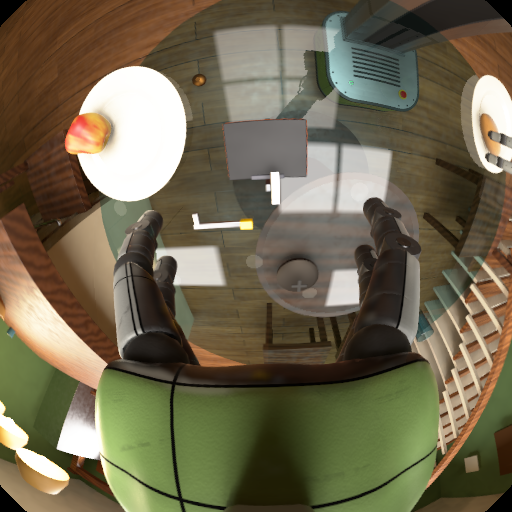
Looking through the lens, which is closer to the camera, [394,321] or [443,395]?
[394,321]

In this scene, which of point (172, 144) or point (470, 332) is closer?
point (172, 144)

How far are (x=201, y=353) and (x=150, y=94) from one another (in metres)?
2.63

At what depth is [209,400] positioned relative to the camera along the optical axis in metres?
0.03

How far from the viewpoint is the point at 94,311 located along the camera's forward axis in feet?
2.28

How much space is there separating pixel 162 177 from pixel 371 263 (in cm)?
37.0

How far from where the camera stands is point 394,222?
85 mm

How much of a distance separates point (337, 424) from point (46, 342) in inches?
58.30

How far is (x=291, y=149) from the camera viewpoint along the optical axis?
0.27m

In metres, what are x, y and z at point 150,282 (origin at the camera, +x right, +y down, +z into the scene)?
(-0.038, 0.009, 0.067)

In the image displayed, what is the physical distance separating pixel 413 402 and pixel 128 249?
0.11 m

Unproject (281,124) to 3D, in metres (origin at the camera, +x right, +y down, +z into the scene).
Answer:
(0.036, -0.185, 0.249)

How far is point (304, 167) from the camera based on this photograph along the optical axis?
285mm

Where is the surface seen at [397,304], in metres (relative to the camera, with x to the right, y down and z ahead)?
(0.038, 0.013, 0.046)

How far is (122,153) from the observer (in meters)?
0.32

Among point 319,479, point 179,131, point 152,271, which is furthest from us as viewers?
point 179,131

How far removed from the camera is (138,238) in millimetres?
91

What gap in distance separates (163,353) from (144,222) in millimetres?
88

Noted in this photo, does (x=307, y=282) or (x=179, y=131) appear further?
(x=307, y=282)

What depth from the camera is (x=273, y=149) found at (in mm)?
273

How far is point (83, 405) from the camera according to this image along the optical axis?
1.79 meters

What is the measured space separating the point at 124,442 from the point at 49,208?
1.36 m

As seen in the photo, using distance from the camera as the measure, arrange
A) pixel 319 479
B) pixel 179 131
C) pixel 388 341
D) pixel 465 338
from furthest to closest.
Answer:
pixel 465 338 > pixel 179 131 > pixel 388 341 > pixel 319 479
